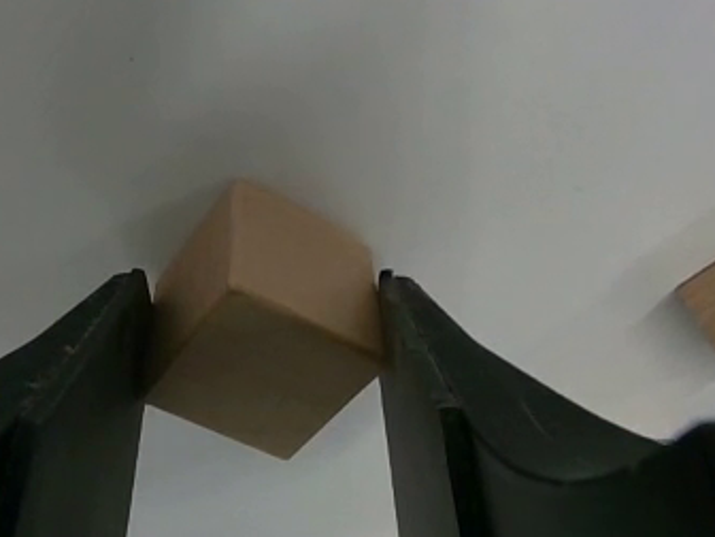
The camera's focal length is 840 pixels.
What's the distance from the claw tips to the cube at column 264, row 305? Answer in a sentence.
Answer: The gap between the jaw tips and the cube at column 264, row 305 is about 1.1 in.
